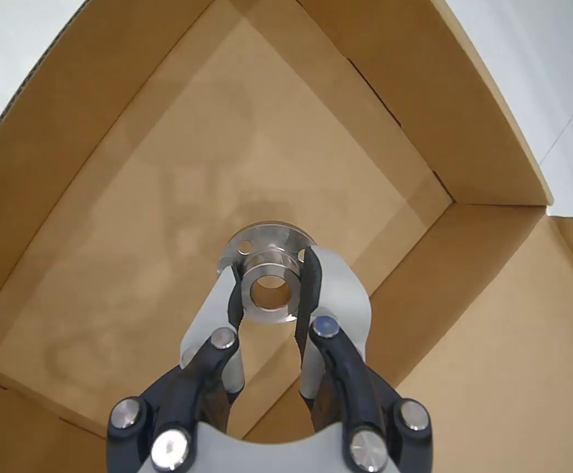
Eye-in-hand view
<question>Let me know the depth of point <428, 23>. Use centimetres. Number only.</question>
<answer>10.5</answer>
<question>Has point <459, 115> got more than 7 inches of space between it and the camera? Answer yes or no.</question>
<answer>No.</answer>
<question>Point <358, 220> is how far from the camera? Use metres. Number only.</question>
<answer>0.187</answer>
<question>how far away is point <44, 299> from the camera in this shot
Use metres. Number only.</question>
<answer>0.157</answer>
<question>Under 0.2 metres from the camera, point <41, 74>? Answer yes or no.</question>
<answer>Yes.</answer>
